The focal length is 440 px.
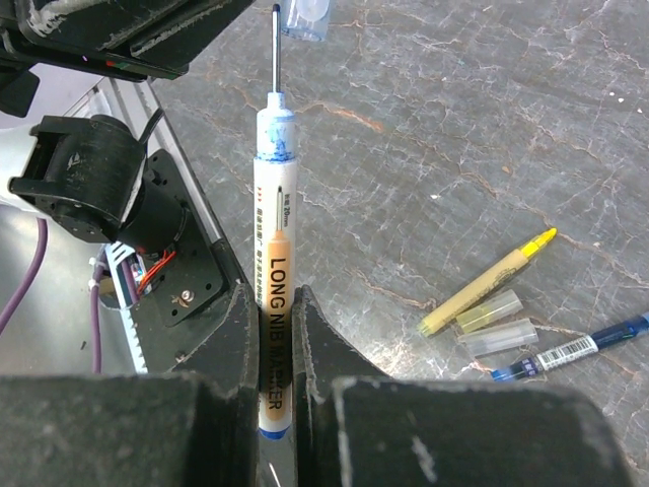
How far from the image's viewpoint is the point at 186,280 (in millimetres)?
385

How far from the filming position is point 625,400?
0.815 ft

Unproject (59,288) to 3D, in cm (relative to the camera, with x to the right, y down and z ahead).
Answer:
(-29.4, 5.0, 45.9)

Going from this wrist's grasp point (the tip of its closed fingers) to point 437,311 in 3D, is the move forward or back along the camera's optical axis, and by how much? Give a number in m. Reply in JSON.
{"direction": "forward", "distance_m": 0.144}

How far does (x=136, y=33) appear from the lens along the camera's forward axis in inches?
5.01

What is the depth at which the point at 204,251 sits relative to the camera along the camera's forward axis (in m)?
0.390

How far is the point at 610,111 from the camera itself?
30.7cm

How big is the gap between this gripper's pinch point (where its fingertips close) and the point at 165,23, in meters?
0.090

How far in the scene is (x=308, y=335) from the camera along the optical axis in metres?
0.099

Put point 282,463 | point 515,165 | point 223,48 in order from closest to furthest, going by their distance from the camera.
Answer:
point 282,463 < point 515,165 < point 223,48

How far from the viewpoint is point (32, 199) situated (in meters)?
0.304

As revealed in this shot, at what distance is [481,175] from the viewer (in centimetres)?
32.5

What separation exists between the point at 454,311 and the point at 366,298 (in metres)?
0.063

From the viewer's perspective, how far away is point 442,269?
1.021ft

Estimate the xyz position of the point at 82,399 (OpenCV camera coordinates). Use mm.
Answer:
(-19, 12, 32)

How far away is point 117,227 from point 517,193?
295 mm

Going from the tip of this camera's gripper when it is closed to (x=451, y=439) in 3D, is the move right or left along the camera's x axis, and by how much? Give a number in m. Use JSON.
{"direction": "right", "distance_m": 0.025}

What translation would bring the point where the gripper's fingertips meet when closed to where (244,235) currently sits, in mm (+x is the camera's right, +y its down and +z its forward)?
(-56, -24, 241)

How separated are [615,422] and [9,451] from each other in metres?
0.291

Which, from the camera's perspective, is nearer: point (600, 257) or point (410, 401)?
point (410, 401)

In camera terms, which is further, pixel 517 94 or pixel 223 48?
pixel 223 48

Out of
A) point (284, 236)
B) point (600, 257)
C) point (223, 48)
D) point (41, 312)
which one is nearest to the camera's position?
point (284, 236)

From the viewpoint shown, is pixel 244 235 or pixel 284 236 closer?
pixel 284 236

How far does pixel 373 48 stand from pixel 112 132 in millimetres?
245

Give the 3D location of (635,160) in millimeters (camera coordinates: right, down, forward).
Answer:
(193, -52, 290)

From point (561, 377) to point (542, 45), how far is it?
0.242 meters

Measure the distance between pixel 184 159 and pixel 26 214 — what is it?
0.837ft
